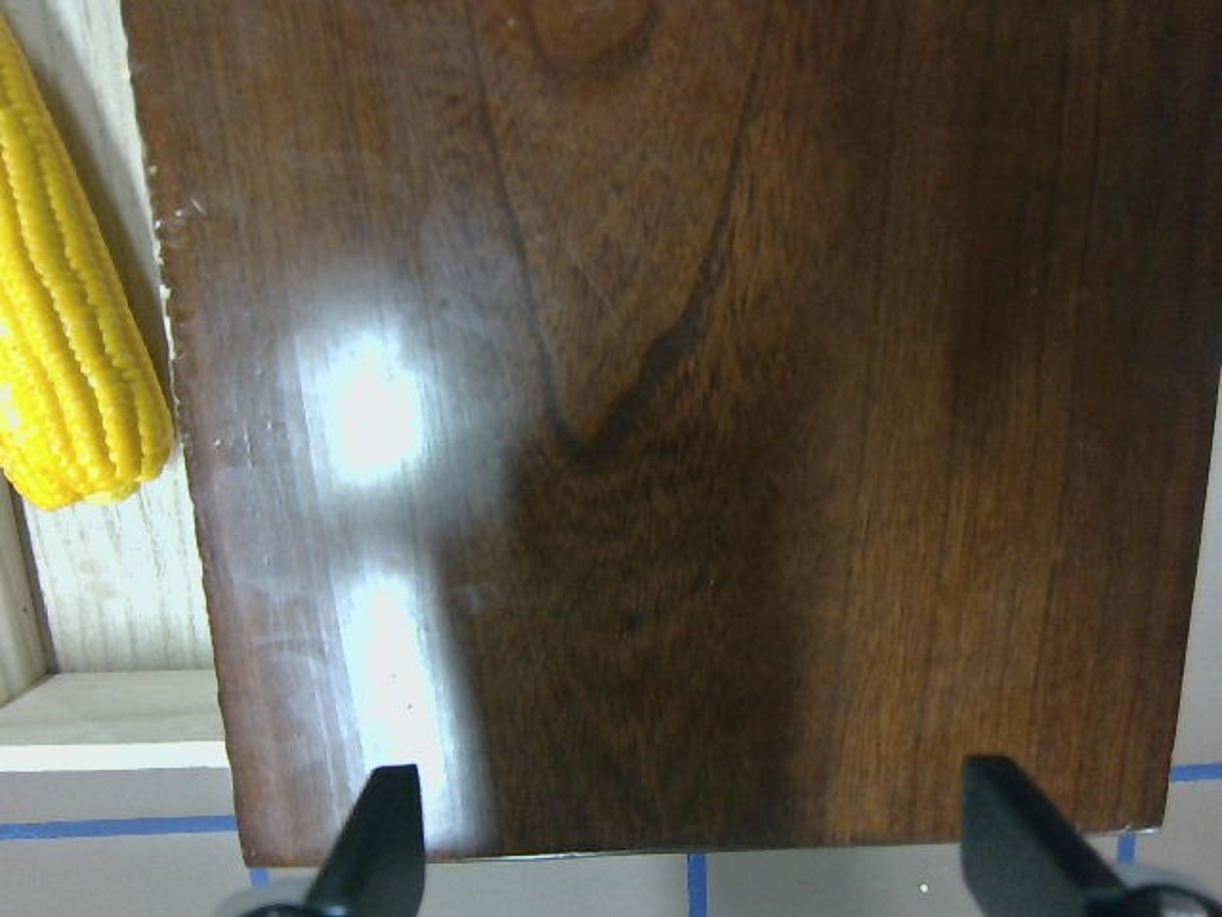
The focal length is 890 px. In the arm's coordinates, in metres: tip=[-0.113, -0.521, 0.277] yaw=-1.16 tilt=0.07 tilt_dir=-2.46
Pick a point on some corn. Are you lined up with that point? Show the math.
Corn: at (86, 430)
Where the gripper would land: (661, 637)
Offset right in the picture ≈ -0.184 m
Offset up in the picture ≈ 0.046 m
Picture right, in the arm's axes = (cos(yaw), sin(yaw)) = (cos(-1.16), sin(-1.16)) = (0.399, -0.917)
Picture up, in the arm's axes = (-sin(yaw), cos(yaw)) = (0.917, 0.399)
Move = offset right × picture right + offset up × picture up = -0.184 × (0.399, -0.917) + 0.046 × (0.917, 0.399) = (-0.031, 0.187) m
New position = tip + move = (-0.113, -0.521) + (-0.031, 0.187) = (-0.144, -0.334) m
Length of the move = √((-0.031)² + 0.187²) = 0.190 m
Lined up (within 0.02 m)? 0.190 ≥ 0.02, so no
